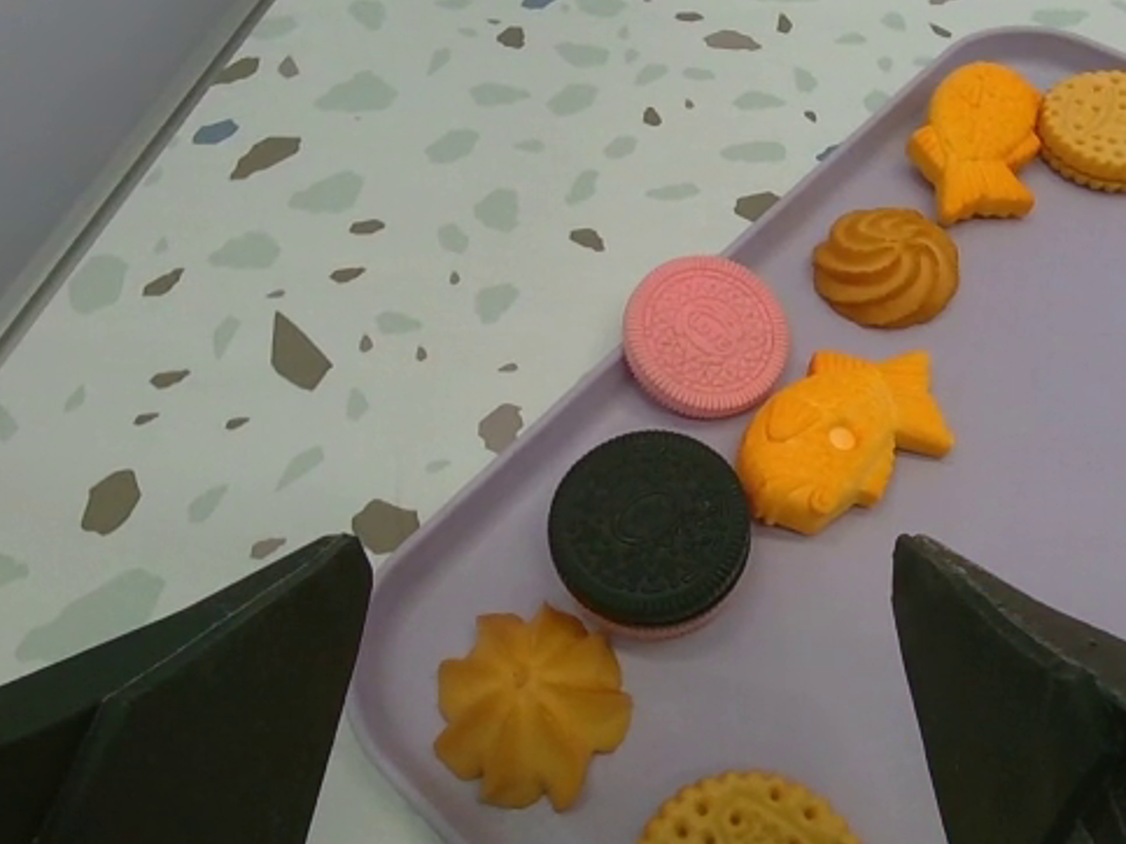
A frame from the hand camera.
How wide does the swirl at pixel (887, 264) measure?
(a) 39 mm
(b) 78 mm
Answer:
a
